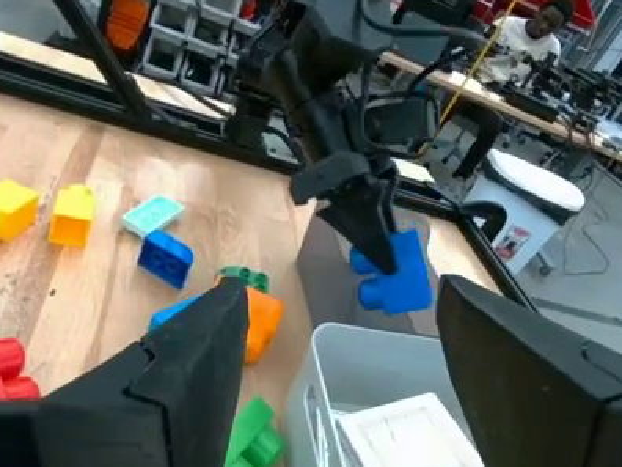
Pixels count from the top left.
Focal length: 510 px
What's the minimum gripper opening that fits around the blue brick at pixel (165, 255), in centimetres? Around 4.7 centimetres.
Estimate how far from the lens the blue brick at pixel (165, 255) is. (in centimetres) Around 44.2 centimetres.
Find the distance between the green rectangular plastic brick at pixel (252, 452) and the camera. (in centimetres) Around 32.3 centimetres.
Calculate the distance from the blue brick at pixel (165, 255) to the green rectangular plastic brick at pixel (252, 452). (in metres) Around 0.186 metres.
